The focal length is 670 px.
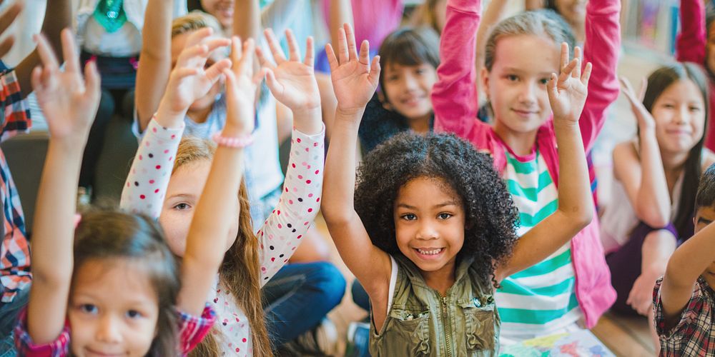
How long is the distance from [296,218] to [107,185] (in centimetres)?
73

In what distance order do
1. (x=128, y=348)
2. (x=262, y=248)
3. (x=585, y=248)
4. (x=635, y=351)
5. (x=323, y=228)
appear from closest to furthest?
(x=128, y=348), (x=262, y=248), (x=585, y=248), (x=635, y=351), (x=323, y=228)

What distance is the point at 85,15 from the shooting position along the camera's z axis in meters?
1.57

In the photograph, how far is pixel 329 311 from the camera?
5.16 ft

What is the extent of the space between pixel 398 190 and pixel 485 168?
16 centimetres

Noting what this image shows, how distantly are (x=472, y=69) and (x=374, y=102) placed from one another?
0.49 m

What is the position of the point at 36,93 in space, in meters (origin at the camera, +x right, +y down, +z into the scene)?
(-0.34, -0.09, 0.71)

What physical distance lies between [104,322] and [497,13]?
122 cm

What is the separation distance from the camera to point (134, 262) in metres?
0.78

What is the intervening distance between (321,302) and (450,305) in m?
0.53

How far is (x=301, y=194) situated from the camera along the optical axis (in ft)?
3.20

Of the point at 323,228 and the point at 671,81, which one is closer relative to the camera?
the point at 671,81

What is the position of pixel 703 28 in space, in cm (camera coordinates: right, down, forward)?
(98, -43, 189)

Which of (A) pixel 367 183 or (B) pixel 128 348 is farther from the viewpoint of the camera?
(A) pixel 367 183

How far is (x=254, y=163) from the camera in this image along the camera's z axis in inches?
64.5

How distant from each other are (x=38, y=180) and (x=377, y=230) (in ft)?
3.15

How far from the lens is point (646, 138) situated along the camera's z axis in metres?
1.72

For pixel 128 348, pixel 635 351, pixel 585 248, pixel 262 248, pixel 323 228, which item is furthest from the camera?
pixel 323 228

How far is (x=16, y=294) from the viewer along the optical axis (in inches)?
45.8

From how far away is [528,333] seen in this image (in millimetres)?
1360

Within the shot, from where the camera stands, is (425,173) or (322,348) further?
(322,348)

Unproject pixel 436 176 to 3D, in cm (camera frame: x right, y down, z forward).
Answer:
(13, 0, 106)

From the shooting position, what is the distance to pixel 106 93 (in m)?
1.63
